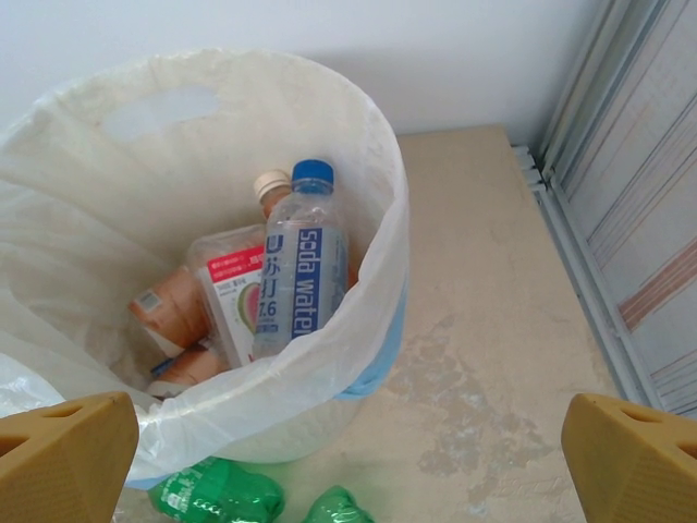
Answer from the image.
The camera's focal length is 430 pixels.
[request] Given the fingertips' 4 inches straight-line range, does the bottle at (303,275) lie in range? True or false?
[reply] false
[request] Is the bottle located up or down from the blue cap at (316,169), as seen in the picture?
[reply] down
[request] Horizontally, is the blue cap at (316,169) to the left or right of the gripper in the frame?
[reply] left
